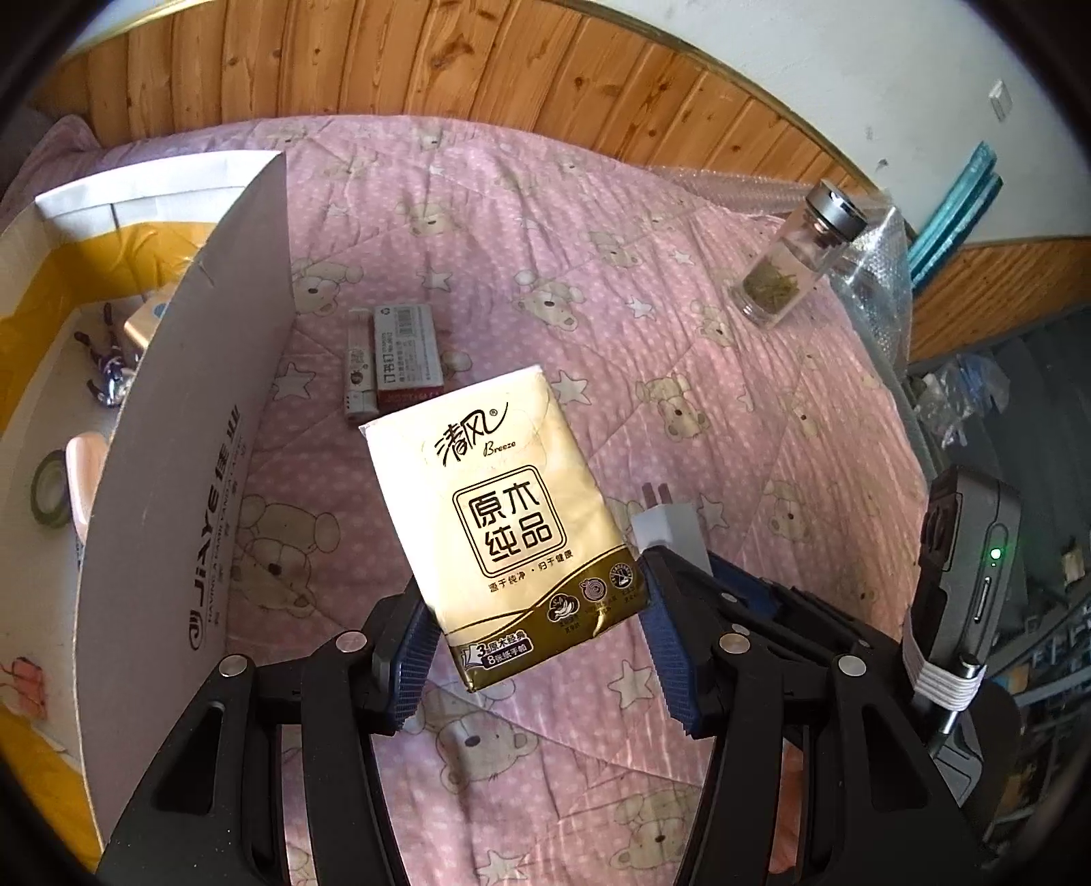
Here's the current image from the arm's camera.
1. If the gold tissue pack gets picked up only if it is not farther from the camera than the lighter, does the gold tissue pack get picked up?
yes
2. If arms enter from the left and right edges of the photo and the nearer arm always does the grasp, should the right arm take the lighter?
no
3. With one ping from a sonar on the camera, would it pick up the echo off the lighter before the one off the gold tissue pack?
no
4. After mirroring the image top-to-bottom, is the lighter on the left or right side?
left
